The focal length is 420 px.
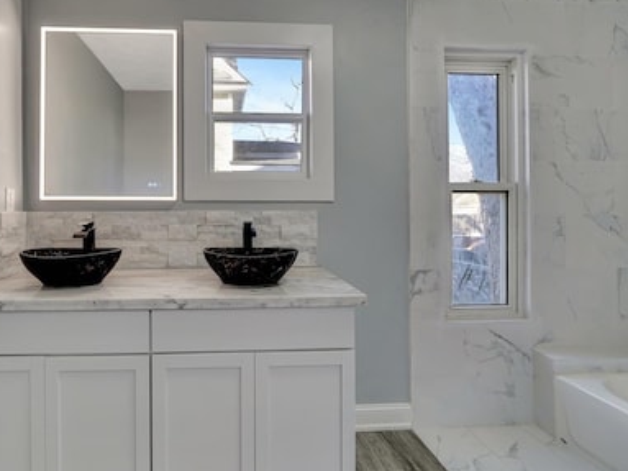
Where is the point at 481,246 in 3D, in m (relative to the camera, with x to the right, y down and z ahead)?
(0.95, 0.05, 2.73)

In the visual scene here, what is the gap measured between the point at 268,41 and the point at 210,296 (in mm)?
1418

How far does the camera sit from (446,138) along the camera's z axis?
2.51 meters

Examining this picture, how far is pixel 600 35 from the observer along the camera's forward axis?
8.74 feet

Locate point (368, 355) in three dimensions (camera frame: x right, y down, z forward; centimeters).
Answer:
(26, 64, 244)

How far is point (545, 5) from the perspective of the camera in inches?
102

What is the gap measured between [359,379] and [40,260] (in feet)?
5.68

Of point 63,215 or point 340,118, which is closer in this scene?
point 63,215

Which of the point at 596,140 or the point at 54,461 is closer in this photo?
the point at 54,461

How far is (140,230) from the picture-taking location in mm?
2092

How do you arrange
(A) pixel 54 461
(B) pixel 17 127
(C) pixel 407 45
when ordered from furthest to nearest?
1. (C) pixel 407 45
2. (B) pixel 17 127
3. (A) pixel 54 461

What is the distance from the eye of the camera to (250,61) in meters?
2.23

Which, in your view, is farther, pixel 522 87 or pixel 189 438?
pixel 522 87

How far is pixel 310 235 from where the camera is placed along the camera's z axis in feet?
7.59

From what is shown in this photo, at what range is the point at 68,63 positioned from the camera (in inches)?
77.4

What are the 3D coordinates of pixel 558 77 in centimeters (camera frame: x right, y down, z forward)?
(134, -90, 262)

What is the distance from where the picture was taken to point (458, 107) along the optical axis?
2633 millimetres

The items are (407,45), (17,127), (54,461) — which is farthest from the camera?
(407,45)

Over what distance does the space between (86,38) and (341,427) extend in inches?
86.3

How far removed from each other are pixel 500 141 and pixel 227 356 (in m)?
2.07

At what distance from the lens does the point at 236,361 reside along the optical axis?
1580 millimetres

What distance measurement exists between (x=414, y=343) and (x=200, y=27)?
2.07 meters

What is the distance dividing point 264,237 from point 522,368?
164 cm
